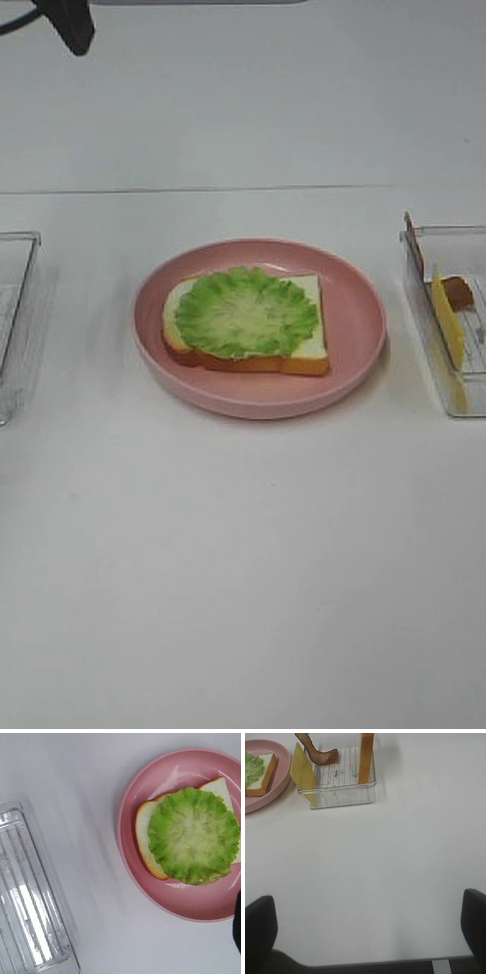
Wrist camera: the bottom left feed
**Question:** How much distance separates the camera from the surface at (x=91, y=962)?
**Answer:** About 0.393 m

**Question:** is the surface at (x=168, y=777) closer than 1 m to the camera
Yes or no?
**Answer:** Yes

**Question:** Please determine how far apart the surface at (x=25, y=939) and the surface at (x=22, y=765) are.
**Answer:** About 0.183 m

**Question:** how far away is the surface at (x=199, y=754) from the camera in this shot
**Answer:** About 0.420 m

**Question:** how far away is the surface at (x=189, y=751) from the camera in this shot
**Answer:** About 0.417 m

